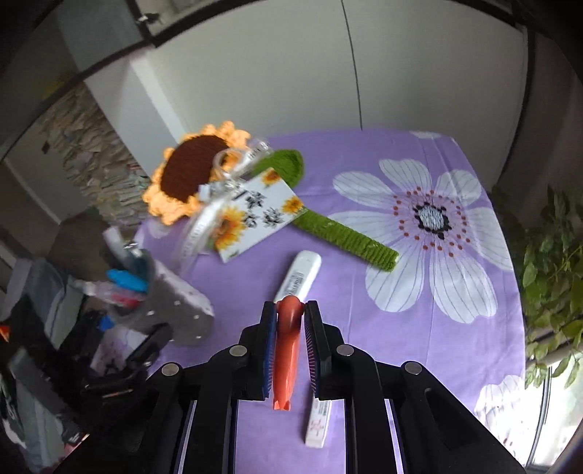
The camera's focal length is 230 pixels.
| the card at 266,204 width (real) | 102 mm |
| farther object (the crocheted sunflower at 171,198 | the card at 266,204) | The crocheted sunflower |
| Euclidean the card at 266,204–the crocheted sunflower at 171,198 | 168 mm |
